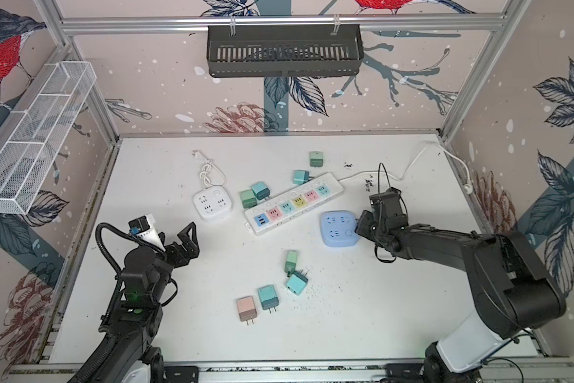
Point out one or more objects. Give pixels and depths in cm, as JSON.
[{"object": "teal plug adapter", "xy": [261, 192], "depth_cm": 105.1}, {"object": "teal plug adapter by strip", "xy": [299, 177], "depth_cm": 109.0}, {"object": "white mesh shelf", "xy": [0, 190], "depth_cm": 70.1}, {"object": "pink plug adapter", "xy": [247, 310], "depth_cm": 83.3}, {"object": "teal plug adapter front", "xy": [269, 300], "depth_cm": 84.6}, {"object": "black wire basket", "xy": [245, 53], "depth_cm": 107.9}]
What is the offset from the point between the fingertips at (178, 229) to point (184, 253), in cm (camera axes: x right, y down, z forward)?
3.4, 3.9, -8.3
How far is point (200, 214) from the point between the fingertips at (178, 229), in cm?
14.8
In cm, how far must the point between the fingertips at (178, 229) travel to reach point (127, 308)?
23.6
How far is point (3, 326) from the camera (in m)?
0.766
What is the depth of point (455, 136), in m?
1.242
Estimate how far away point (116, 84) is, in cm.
111.6
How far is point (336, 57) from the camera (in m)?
0.945
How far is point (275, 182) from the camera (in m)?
1.095
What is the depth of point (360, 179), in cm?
109.4
